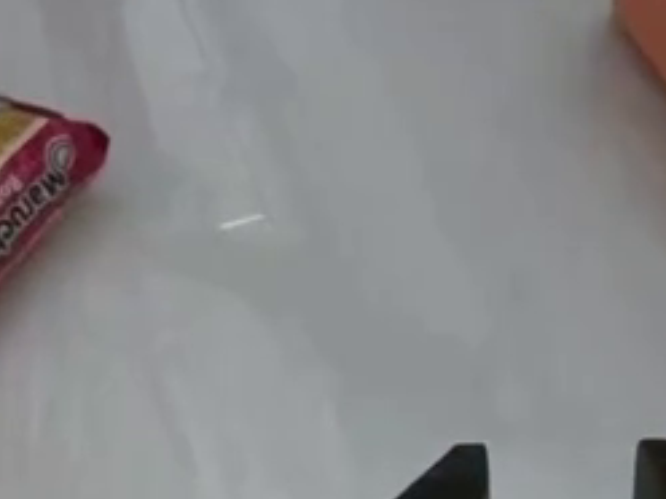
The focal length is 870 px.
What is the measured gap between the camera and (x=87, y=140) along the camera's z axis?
0.345m

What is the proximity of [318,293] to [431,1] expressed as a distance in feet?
0.601

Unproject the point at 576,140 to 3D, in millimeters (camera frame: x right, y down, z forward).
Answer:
(106, -47, 372)

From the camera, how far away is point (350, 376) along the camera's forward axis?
0.304 m

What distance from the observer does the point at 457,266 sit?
13.06 inches

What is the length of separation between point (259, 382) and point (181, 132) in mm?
127

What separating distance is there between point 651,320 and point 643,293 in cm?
1.3

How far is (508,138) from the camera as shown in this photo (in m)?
0.375

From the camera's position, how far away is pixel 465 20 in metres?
0.424

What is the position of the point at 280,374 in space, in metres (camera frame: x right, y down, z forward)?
(-0.017, 0.044, 0.306)

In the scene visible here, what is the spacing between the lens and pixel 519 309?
31.9 cm

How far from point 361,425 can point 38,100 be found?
0.206 metres

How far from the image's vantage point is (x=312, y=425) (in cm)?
29.2

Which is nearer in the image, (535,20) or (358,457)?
(358,457)

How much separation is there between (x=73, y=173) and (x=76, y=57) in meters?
0.091

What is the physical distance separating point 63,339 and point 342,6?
21.1 cm

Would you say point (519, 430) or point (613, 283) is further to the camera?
point (613, 283)

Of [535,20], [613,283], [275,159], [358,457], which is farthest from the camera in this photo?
[535,20]

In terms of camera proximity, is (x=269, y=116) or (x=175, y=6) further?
(x=175, y=6)

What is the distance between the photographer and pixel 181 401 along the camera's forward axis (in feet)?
0.988

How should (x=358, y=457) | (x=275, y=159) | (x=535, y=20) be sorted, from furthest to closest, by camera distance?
(x=535, y=20) > (x=275, y=159) > (x=358, y=457)

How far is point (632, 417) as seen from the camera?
0.944ft

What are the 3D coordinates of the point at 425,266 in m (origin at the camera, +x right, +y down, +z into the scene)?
(0.036, 0.007, 0.332)
